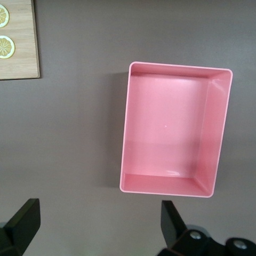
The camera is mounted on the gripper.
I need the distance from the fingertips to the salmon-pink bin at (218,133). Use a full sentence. The distance from the fingertips to the salmon-pink bin at (218,133) is 43.9 cm.
